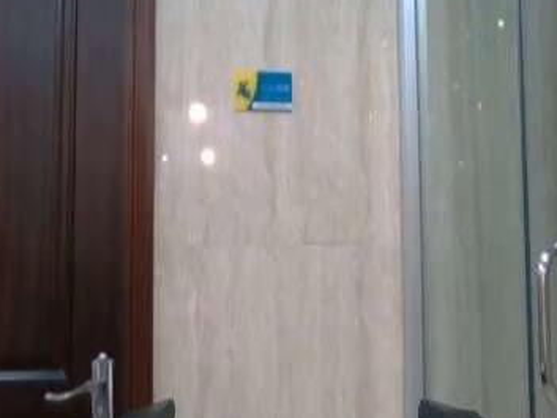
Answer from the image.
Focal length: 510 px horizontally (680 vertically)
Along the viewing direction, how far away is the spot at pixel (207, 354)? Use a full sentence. The spot at pixel (207, 354) appears at a camera distance of 99.1cm.
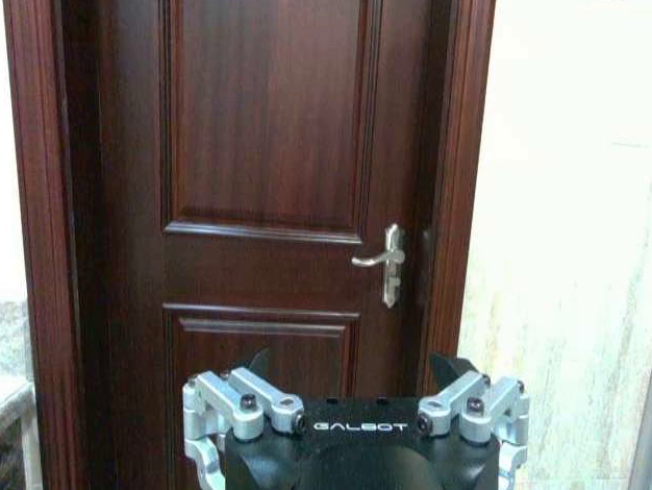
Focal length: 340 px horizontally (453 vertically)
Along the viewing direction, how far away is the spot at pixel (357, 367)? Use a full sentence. The spot at pixel (357, 367) appears at a camera distance of 80.9cm.
